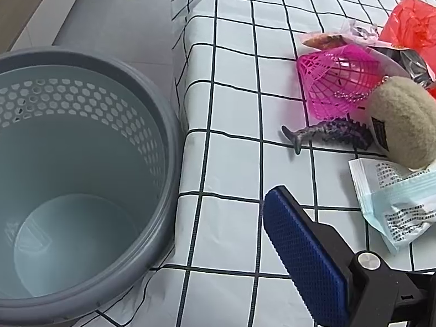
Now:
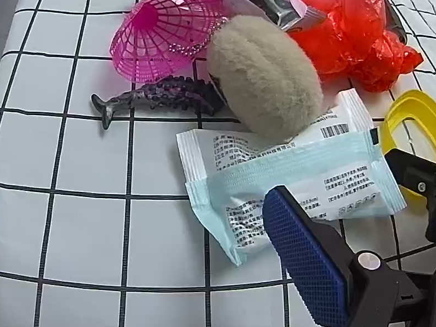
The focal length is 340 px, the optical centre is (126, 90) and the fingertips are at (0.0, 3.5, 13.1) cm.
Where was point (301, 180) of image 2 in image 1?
[433, 194]
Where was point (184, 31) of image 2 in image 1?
[344, 82]
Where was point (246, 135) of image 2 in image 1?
[394, 164]
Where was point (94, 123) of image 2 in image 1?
[285, 149]
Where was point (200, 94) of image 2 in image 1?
[359, 132]
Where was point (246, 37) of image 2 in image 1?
[406, 93]
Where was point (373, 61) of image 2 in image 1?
out of view
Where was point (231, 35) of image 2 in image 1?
[395, 90]
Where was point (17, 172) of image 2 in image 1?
[229, 185]
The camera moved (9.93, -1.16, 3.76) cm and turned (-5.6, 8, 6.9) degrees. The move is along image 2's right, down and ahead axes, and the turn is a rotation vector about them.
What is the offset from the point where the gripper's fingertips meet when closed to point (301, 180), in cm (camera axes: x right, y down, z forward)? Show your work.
Same point in image 1: (433, 194)
Lens distortion: too large to triangulate
Depth ≈ 13.2 cm
Right of the camera ≈ 7.7 cm
Down from the camera ≈ 3.9 cm
Offset = (right, down, depth) − fingertips = (7.7, 3.9, 13.2) − (0.0, 3.5, 13.1) = (7.7, 0.4, 0.1) cm
Between the fingers? no
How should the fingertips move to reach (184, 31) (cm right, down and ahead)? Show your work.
Same point in image 1: (344, 82)
Lens distortion: too large to triangulate
Depth ≈ 22.6 cm
Right of the camera ≈ 4.0 cm
Down from the camera ≈ -4.1 cm
Offset = (right, down, depth) − fingertips = (4.0, -4.1, 22.6) − (0.0, 3.5, 13.1) = (4.0, -7.6, 9.5) cm
Between the fingers? no
